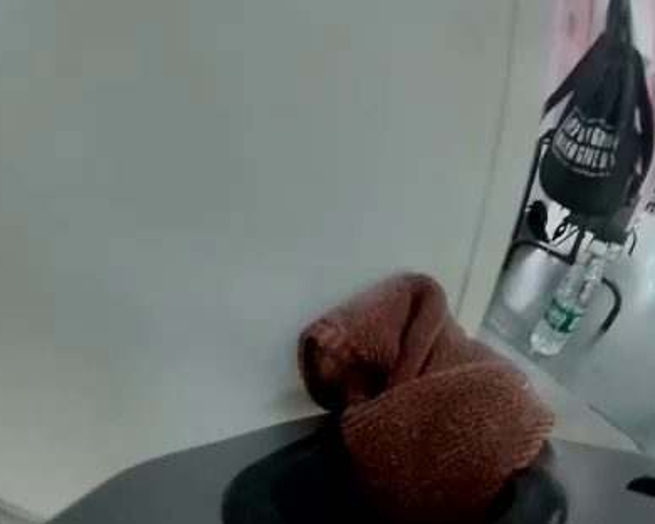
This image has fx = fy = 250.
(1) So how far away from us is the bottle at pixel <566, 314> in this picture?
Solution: About 0.415 meters
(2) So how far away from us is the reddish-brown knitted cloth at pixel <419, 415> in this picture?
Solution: About 0.064 meters
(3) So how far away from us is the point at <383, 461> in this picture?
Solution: About 0.062 meters
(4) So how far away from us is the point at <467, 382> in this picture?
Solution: About 0.063 meters
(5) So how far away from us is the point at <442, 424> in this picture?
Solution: About 0.059 meters
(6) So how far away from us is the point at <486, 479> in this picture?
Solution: About 0.047 meters
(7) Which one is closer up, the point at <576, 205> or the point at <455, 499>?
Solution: The point at <455, 499>
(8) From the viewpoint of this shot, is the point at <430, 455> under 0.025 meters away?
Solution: Nope
